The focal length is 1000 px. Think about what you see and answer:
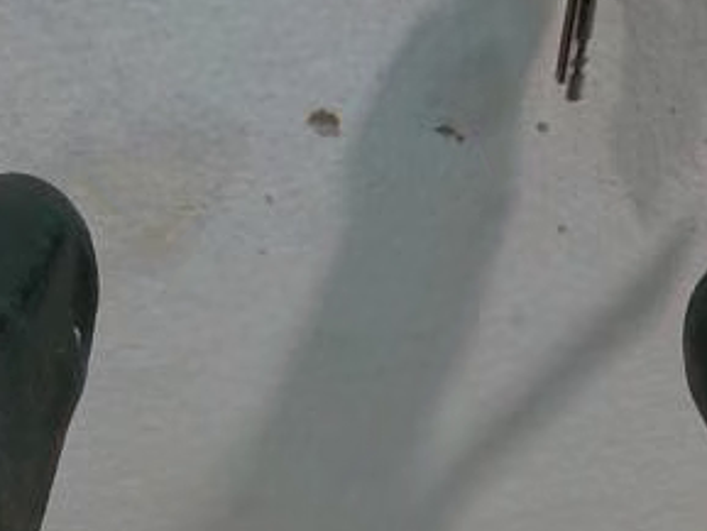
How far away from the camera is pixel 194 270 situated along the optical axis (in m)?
0.275

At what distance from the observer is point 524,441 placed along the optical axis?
336 mm

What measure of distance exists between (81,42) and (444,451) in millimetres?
176

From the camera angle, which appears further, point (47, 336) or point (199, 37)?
point (199, 37)

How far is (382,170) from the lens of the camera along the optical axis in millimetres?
276

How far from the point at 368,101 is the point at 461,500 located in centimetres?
14.8

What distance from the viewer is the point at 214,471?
0.309 m

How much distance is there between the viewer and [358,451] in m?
0.321

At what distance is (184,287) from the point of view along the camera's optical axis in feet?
0.908

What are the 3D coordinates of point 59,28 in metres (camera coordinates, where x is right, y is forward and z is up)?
(-0.070, 0.234, 0.057)

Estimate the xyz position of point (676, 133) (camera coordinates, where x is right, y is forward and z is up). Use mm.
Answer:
(96, 295, 39)

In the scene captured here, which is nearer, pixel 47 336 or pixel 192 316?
pixel 47 336

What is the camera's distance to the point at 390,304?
0.298 meters

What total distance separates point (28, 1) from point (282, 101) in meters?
0.068

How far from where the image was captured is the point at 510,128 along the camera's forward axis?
0.280 metres

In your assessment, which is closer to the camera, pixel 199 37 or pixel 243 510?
pixel 199 37

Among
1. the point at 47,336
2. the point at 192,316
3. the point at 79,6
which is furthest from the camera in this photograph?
the point at 192,316

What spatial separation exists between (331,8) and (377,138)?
3.9 cm

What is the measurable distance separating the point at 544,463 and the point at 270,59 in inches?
6.81

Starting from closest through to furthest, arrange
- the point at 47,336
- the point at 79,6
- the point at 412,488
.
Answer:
the point at 47,336
the point at 79,6
the point at 412,488

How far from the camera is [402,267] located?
29.3cm

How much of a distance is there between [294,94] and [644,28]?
10.0cm

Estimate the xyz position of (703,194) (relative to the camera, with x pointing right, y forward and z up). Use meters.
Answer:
(0.108, 0.307, 0.022)
